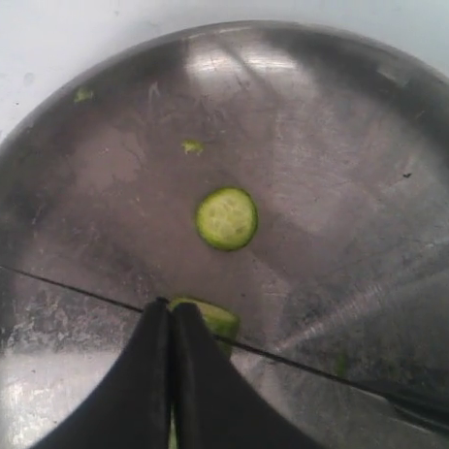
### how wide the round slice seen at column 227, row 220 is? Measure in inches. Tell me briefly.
The estimated width of the round slice seen at column 227, row 220 is 1.0in.

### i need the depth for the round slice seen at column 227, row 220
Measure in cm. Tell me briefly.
The round slice seen at column 227, row 220 has a depth from the camera of 19.2cm.

